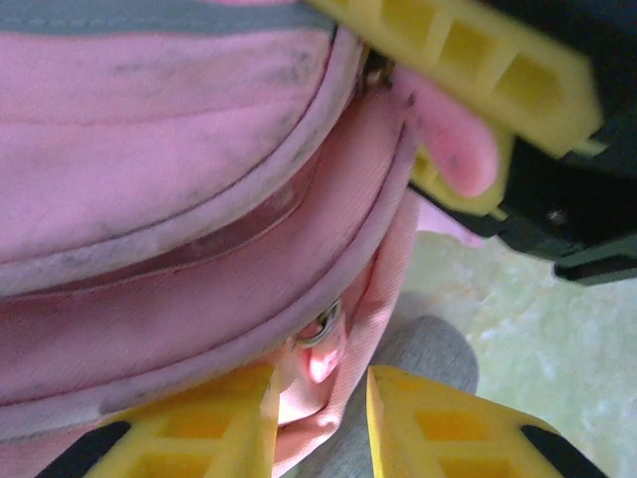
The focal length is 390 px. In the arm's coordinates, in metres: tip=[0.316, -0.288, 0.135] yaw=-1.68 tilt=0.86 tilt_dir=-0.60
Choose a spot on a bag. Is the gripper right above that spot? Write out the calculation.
Bag: pixel (209, 211)
Where the gripper would land: (318, 360)
Error right in the image ≈ -0.034 m
Error up in the image ≈ 0.027 m
Image right, in the arm's axes = (cos(yaw), sin(yaw)) = (cos(-1.68), sin(-1.68)) = (-0.109, -0.994)
Image up, in the arm's axes = (-sin(yaw), cos(yaw)) = (0.994, -0.109)
Move = error right × image right + error up × image up = -0.034 × (-0.109, -0.994) + 0.027 × (0.994, -0.109) = (0.031, 0.031) m
New position = tip + move = (0.316, -0.288) + (0.031, 0.031) = (0.347, -0.257) m
Distance to move = √(0.031² + 0.031²) = 0.044 m
Lined up (within 0.02 m)? 0.044 ≥ 0.02, so no
